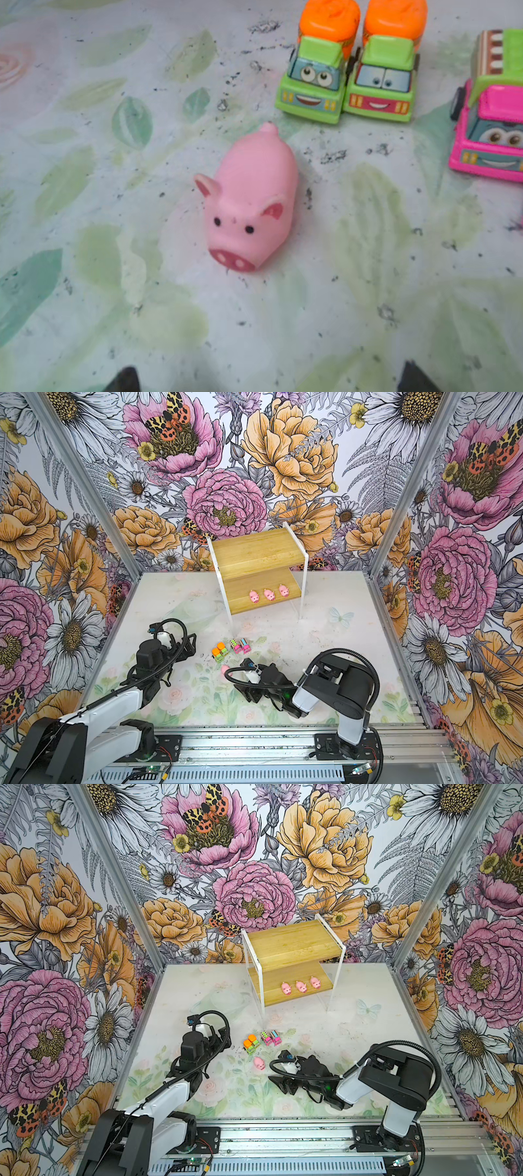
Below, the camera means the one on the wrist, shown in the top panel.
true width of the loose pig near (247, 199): 3.7cm.
